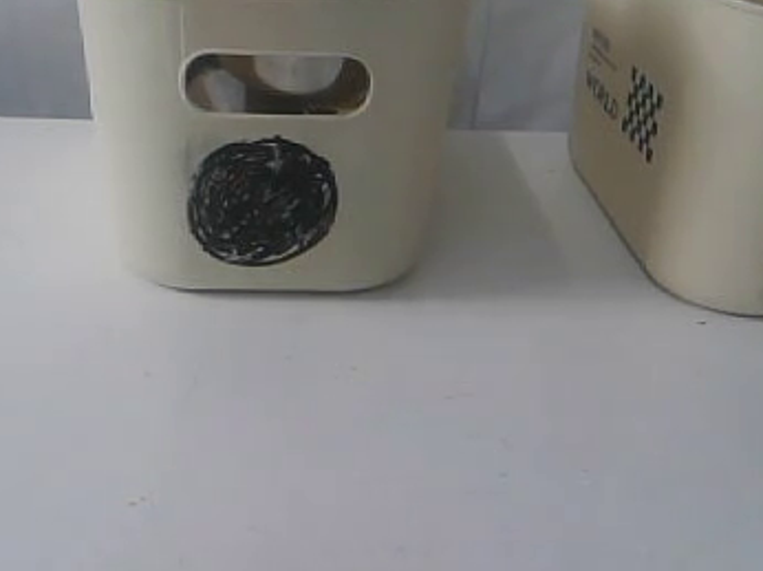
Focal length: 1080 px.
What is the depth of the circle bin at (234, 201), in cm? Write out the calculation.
Physical size ≈ 15.4 cm
Edge pixels: (93, 98), (450, 98)
Size in the image = 450 − 93 = 357 px
Distance = focal length × physical size ÷ size in the image = 1080 × 15.4 ÷ 357 = 46.6 cm
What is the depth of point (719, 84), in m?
0.460
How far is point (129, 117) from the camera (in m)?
0.462
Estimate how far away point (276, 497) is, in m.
0.395
